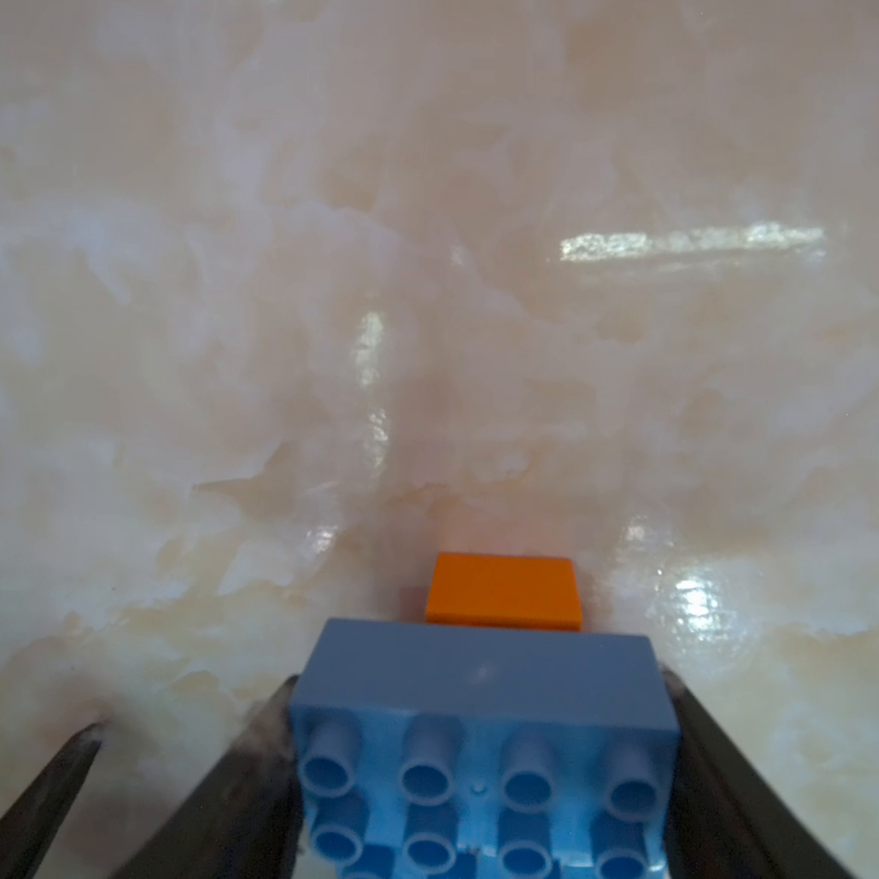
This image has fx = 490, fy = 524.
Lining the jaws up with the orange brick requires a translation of 4 mm to the right and 16 mm up.
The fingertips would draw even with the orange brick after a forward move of 15 mm.
